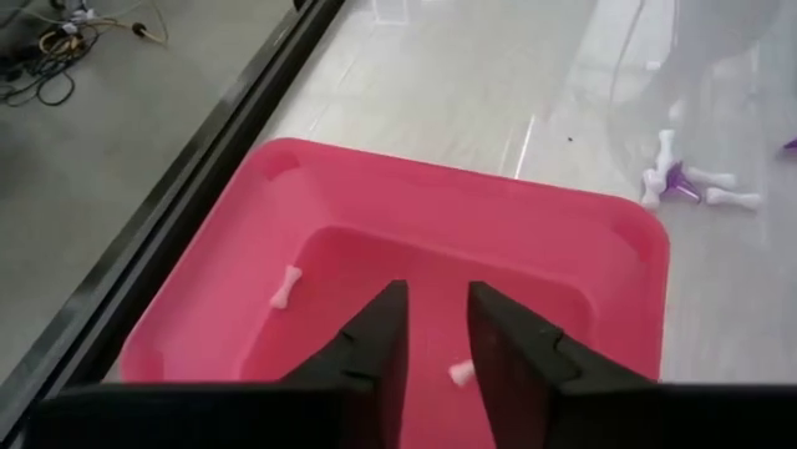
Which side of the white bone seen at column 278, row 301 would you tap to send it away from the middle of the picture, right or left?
Right
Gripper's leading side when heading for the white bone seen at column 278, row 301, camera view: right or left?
Left
